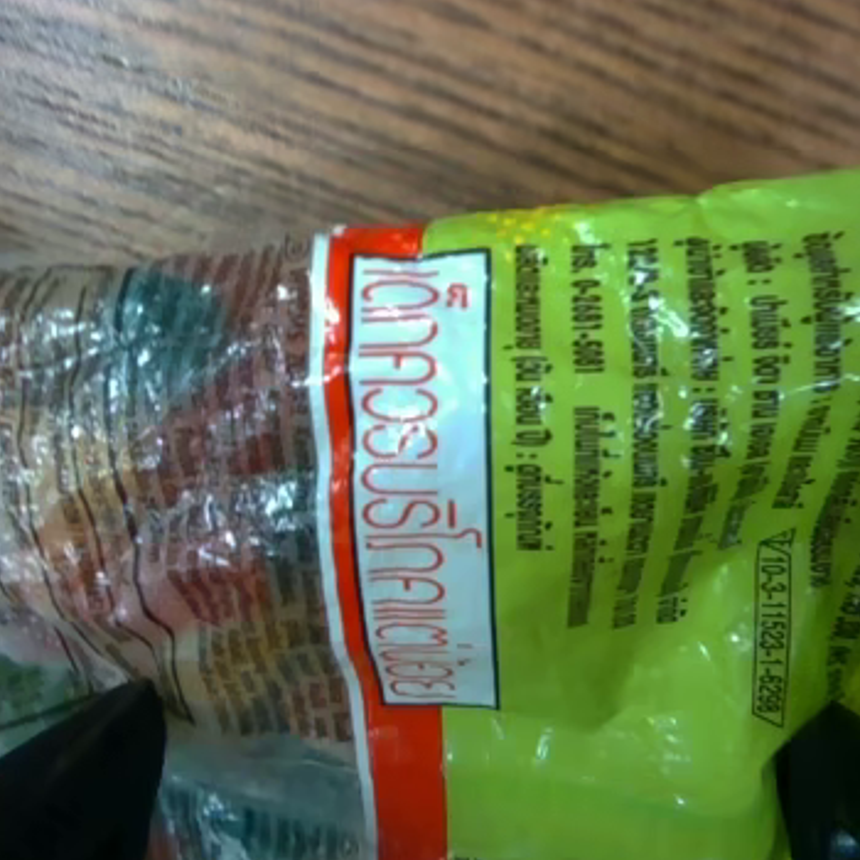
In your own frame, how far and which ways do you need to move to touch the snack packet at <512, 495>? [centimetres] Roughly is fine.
Right by 0 cm, up by 4 cm, back by 1 cm.
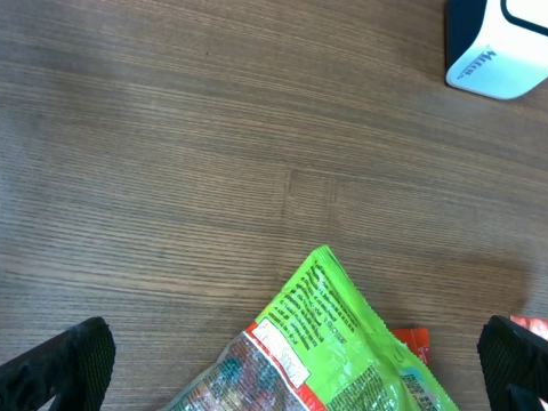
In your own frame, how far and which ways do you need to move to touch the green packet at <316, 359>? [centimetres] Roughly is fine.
Right by 1 cm, down by 11 cm, forward by 9 cm.
